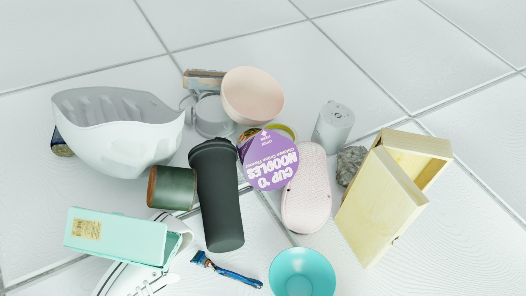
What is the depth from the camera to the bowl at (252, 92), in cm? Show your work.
Edges: (220, 96), (284, 96)
Real size parallel to the image plane ≈ 14.7 cm
Size in pixels = 284 - 220 = 64 px
Focal length ≈ 380 px
Distance = focal length * real size / size in pixels = 380 * 14.7 / 64 = 87.3 cm
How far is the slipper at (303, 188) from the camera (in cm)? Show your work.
Edges: (313, 142), (302, 234)
Real size parallel to the image plane ≈ 20.1 cm
Size in pixels = sqrt((313 - 302)^2 + (234 - 142)^2) = 93 px
Distance = focal length * real size / size in pixels = 380 * 20.1 / 93 = 82.1 cm
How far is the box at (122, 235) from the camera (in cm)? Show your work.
Edges: (66, 223), (178, 249)
Real size parallel to the image plane ≈ 18.4 cm
Size in pixels = sqrt((178 - 66)^2 + (249 - 223)^2) = 115 px
Distance = focal length * real size / size in pixels = 380 * 18.4 / 115 = 60.8 cm
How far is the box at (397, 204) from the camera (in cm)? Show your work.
Edges: (438, 137), (363, 268)
Real size parallel to the image plane ≈ 28.3 cm
Size in pixels = sqrt((438 - 363)^2 + (268 - 137)^2) = 151 px
Distance = focal length * real size / size in pixels = 380 * 28.3 / 151 = 71.2 cm
